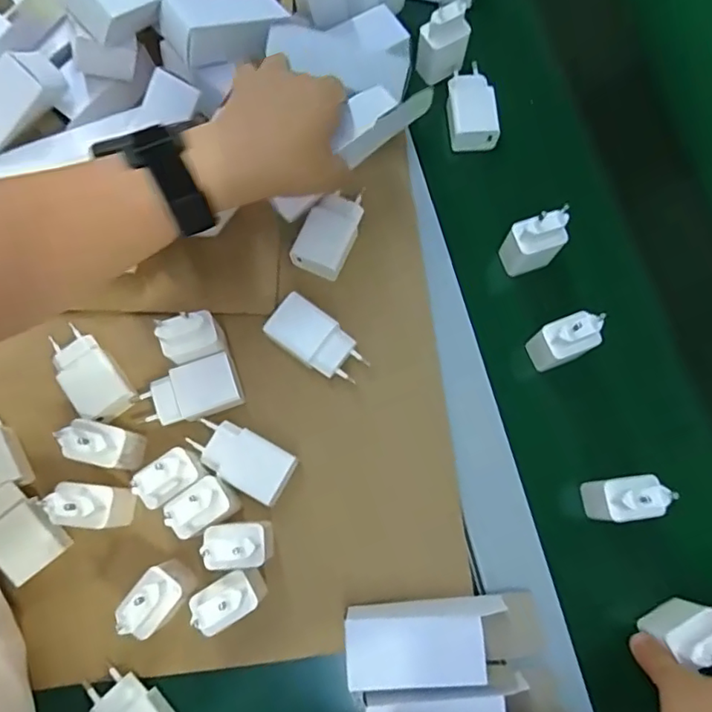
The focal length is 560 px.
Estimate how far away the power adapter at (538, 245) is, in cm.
44.6
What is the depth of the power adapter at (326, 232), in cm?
45.3
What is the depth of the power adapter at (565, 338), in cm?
42.3
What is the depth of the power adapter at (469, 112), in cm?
50.0
